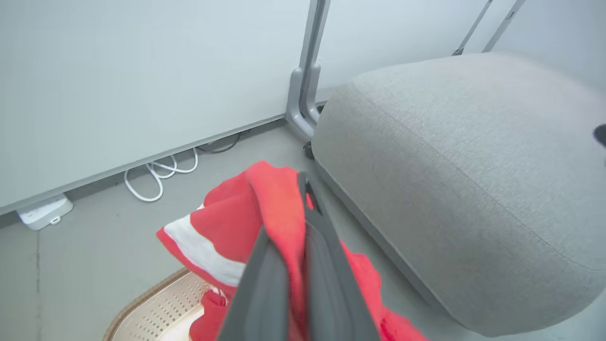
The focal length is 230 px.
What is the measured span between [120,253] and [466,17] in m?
1.643

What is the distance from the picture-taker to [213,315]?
361 mm

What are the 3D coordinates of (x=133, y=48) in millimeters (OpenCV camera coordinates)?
(-313, -216, 418)

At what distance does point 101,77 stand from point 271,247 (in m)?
0.539

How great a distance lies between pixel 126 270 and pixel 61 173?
256mm

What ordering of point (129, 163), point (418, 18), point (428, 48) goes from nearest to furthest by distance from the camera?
1. point (129, 163)
2. point (418, 18)
3. point (428, 48)

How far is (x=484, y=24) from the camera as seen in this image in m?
1.143

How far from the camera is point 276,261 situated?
6.3 centimetres

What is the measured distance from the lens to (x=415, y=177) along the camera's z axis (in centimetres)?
39.7

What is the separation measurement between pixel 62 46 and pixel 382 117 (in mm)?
562

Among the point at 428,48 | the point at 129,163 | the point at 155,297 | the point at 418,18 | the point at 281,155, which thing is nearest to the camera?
the point at 155,297

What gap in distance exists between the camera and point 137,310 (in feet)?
1.078

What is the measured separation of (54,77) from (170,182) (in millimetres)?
344

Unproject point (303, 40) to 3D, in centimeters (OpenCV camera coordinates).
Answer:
(0.6, -35.0, 64.8)

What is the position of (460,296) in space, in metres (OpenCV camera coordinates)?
(0.272, 0.228, 0.381)

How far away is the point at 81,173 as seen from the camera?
0.510 metres

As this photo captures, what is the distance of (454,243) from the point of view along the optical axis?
0.365m

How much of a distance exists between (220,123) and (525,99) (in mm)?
764

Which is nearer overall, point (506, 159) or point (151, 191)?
point (506, 159)

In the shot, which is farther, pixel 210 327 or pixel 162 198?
pixel 162 198

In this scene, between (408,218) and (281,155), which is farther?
(281,155)

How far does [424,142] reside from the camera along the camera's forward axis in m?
0.392

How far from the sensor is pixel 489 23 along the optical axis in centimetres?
112.4
